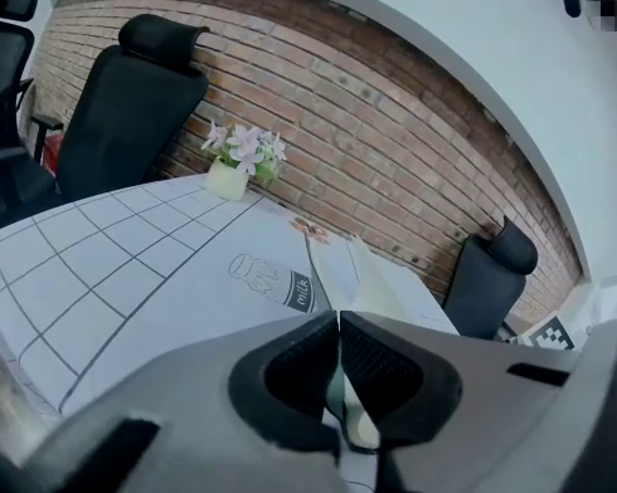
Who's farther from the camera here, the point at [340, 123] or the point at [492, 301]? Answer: point at [492, 301]
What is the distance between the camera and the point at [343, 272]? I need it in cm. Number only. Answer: 42.3
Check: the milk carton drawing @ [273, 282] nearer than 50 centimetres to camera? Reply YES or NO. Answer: YES
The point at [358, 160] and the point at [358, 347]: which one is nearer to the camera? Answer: point at [358, 347]
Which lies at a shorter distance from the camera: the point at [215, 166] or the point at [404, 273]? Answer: point at [215, 166]
